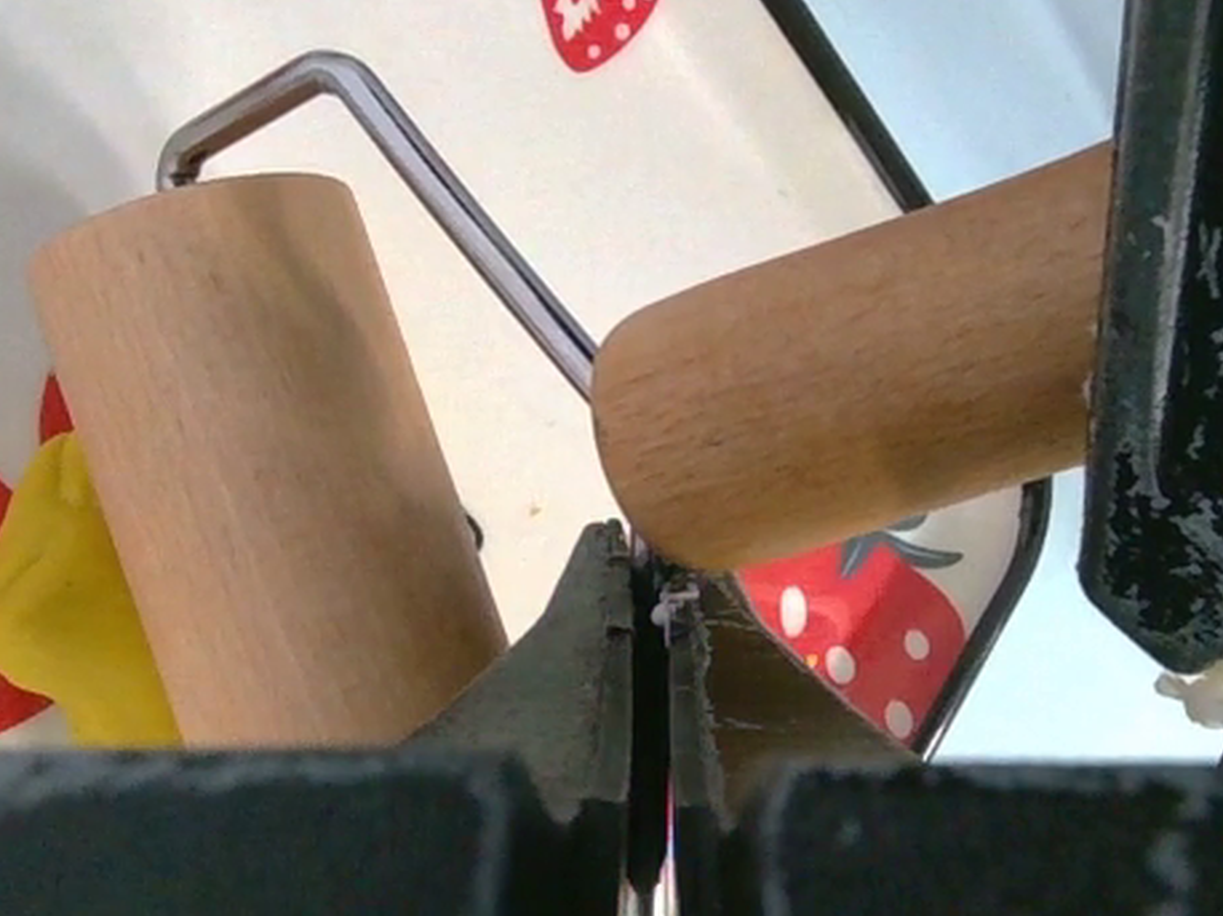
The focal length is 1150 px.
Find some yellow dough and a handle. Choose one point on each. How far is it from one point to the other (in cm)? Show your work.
Yellow dough: at (54, 628), depth ~ 14.2 cm
Handle: at (834, 393), depth ~ 9.7 cm
Difference across the image ~ 9.5 cm
Depth difference = 14.2 - 9.7 = 4.5 cm
Total distance = sqrt(difference across the image**2 + depth difference**2) = sqrt(9.5**2 + 4.5**2) = 10.5 cm
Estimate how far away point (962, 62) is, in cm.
29.8
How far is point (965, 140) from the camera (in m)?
0.294
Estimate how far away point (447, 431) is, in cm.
19.3
